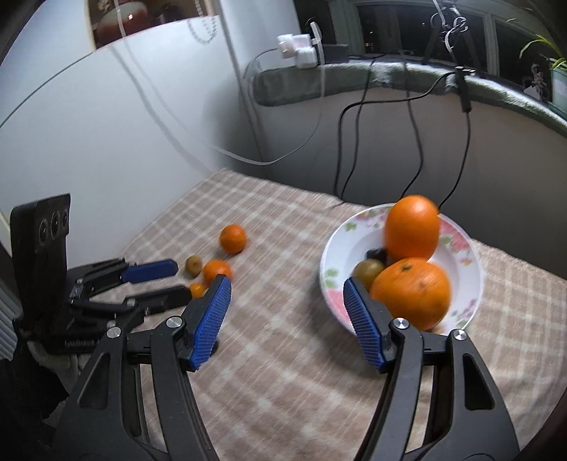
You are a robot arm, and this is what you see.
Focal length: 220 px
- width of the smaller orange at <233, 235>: 3.8 centimeters
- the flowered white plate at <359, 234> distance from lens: 24.3 centimeters
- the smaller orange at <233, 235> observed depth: 28.1 centimeters
